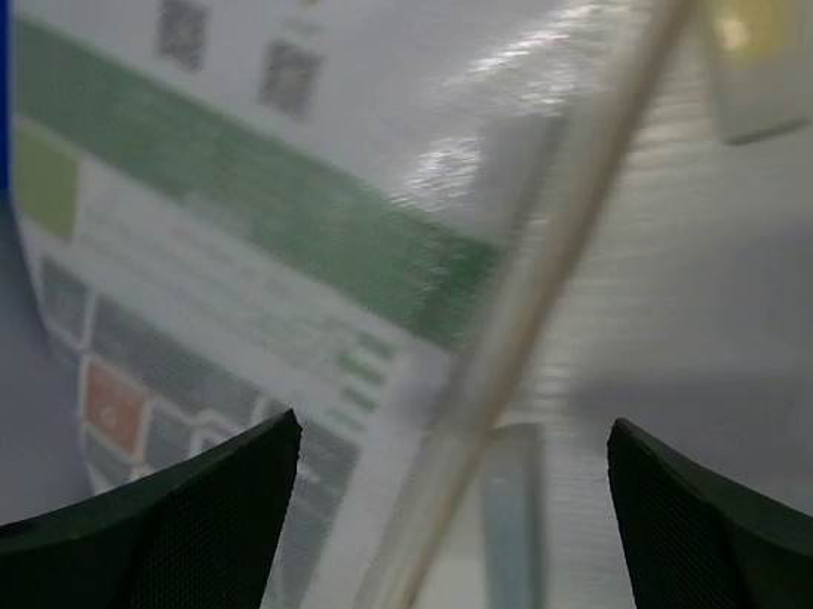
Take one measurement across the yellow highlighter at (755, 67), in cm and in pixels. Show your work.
Real size ≈ 2.2 cm
Opposite edges: (714, 71), (810, 63)
Size in the image = √((810 − 714)² + (71 − 63)²) = 96 px
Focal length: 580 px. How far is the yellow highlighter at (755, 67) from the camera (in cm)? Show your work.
Distance from the camera = focal length × real size / size in the image = 580 × 2.2 / 96 = 13.3 cm
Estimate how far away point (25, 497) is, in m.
0.283
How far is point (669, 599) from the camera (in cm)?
10.1
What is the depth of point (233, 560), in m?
0.111
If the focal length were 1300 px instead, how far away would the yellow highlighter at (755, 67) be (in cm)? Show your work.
Distance from the camera = focal length × real size / size in the image = 1300 × 2.2 / 96 = 29.8 cm
